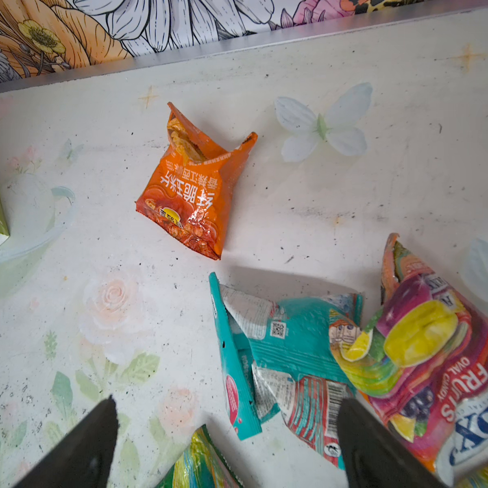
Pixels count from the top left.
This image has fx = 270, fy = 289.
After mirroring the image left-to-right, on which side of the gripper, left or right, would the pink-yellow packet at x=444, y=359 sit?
left
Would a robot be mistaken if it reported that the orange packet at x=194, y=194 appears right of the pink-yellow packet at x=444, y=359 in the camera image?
yes
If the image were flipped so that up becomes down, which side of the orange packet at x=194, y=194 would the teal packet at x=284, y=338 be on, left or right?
right
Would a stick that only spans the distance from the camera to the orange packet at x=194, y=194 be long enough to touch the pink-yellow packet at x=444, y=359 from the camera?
yes
